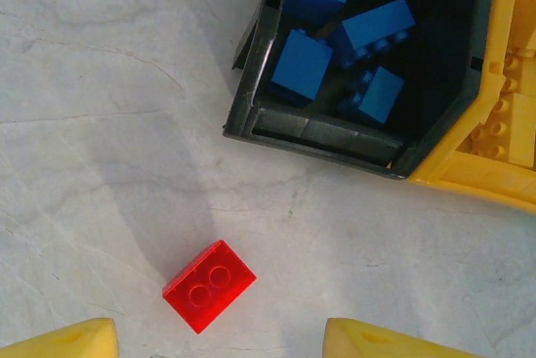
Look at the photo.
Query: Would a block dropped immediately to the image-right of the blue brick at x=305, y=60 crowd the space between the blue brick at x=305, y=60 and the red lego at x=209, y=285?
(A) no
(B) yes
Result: A
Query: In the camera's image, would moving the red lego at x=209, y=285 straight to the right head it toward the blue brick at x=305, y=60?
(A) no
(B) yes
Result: B
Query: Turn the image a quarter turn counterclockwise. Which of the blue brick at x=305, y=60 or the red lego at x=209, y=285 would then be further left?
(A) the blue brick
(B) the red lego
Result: A
